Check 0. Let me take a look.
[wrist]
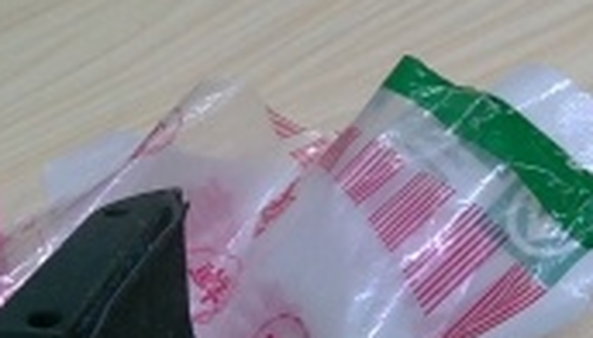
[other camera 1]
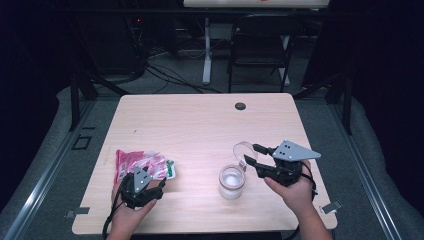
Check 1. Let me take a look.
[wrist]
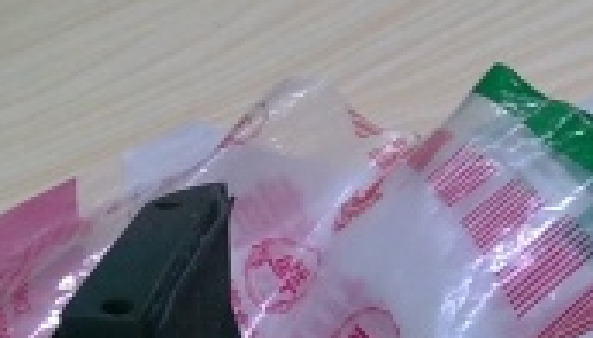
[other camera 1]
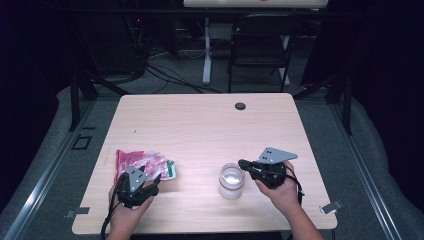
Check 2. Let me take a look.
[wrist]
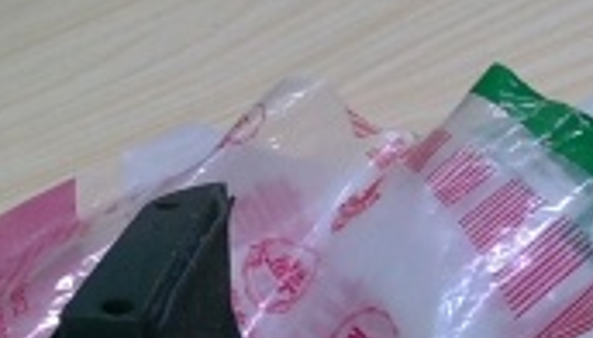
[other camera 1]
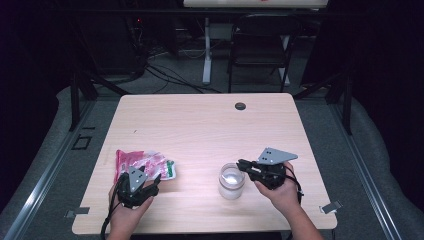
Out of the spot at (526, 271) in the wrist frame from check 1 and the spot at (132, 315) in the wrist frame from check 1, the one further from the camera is the spot at (526, 271) in the wrist frame from check 1.
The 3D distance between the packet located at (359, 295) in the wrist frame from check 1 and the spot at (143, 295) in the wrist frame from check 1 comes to 6.8 centimeters.
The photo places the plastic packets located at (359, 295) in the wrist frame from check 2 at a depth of 13.9 centimeters.
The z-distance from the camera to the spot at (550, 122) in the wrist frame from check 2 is 14.5 centimeters.
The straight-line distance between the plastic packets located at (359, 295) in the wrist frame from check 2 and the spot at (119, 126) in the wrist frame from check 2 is 15.9 centimeters.
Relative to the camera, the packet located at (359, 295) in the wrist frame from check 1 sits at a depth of 13.9 centimeters.
